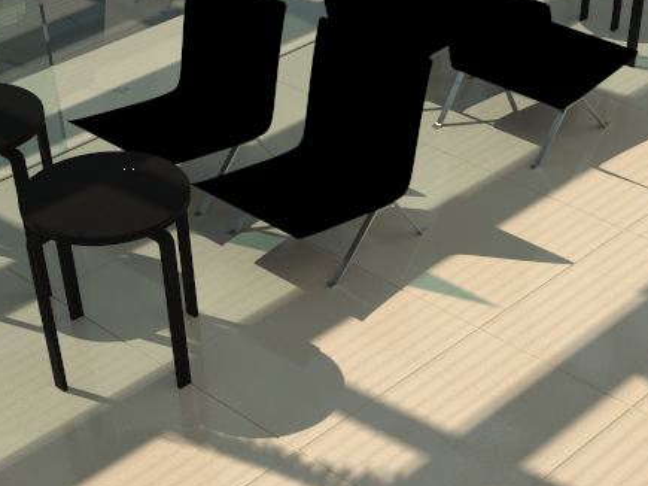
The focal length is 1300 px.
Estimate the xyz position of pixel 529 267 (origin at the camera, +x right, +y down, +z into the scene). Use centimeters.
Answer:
(97, 12, 622)

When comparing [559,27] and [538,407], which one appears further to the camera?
[559,27]

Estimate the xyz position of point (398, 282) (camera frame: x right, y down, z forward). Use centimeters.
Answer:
(35, 19, 614)

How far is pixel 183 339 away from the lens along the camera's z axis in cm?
539

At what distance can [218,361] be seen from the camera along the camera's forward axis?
5.65 meters

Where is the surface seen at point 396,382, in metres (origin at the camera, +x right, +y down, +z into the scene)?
(0.31, 0.59, 5.49)

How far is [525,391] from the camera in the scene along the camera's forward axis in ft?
17.8

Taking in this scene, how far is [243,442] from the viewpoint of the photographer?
5.18m

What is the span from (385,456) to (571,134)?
113 inches

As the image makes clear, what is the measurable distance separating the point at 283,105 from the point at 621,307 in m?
2.60

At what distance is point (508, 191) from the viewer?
6.82m

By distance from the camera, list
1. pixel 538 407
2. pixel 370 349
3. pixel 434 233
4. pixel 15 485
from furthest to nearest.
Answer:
pixel 434 233
pixel 370 349
pixel 538 407
pixel 15 485

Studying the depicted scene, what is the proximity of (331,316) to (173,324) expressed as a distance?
88 centimetres

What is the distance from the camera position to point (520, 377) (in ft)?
18.0

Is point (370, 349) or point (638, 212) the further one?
point (638, 212)

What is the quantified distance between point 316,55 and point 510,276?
1423mm

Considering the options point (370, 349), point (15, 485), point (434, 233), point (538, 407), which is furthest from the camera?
point (434, 233)

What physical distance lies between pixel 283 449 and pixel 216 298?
1121 millimetres

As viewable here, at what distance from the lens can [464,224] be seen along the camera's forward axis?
258 inches

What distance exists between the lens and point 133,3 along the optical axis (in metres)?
7.29

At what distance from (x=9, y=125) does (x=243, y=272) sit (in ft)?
4.02

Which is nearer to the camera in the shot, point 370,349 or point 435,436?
point 435,436

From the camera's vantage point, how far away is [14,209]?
6777 millimetres
